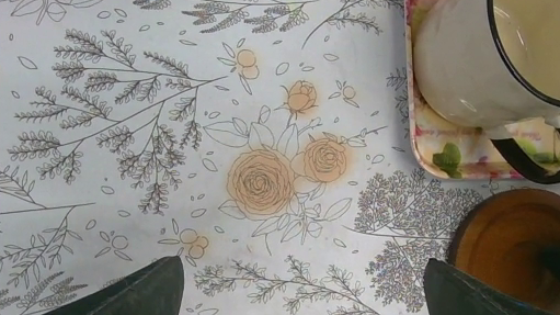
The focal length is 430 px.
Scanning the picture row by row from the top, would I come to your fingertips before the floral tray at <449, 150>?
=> no
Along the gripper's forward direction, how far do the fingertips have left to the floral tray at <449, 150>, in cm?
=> 12.6 centimetres
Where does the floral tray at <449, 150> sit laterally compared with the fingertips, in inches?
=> 3.6 inches to the right
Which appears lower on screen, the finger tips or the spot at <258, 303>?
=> the spot at <258, 303>
